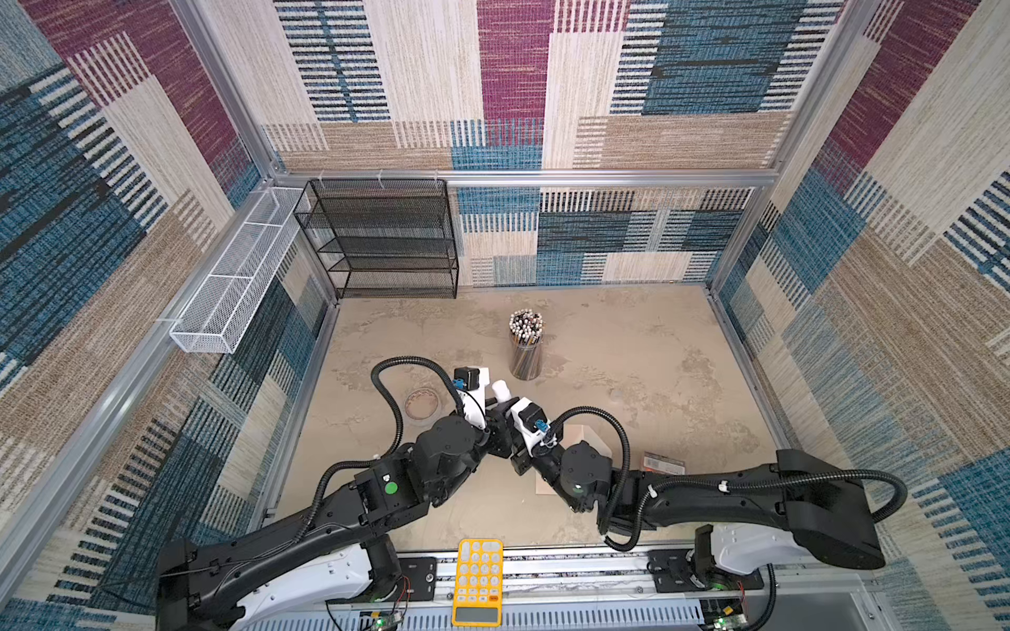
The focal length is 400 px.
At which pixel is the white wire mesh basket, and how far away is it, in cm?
(213, 320), 71.3 cm
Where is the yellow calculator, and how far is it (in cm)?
(479, 569), 74.8 cm
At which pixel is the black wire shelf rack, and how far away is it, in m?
(374, 238), 1.115 m
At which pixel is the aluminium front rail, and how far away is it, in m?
(572, 583), 0.749 m
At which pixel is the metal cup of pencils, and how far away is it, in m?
(525, 325), 0.892 m
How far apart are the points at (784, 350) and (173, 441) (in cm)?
127.6
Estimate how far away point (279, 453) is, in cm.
96.9
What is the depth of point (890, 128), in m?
0.677
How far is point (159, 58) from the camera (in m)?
0.656
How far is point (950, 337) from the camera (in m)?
0.595
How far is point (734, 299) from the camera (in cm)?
117.3
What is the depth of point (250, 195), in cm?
88.2
